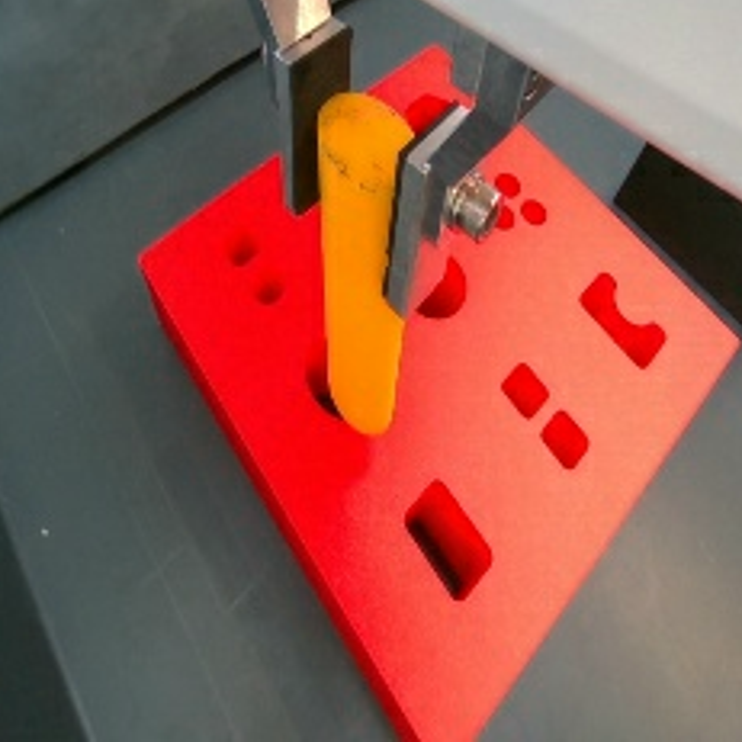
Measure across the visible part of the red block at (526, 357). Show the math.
Physical span ~ 23.6 cm
Endpoints: (271, 506), (671, 273)
Apparent span = sqrt((671 - 271)**2 + (506 - 273)**2) = 463 px
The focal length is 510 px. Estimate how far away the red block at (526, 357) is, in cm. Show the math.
Depth = focal length * physical span / apparent span = 510 * 23.6 / 463 = 26.0 cm
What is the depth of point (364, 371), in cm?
18.2
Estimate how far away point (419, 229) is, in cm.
11.8
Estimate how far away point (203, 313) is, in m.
0.26
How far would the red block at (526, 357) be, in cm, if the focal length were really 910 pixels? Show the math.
Depth = focal length * physical span / apparent span = 910 * 23.6 / 463 = 46.4 cm
